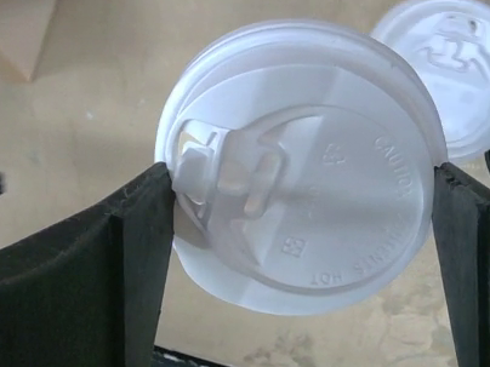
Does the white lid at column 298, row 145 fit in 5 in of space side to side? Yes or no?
yes
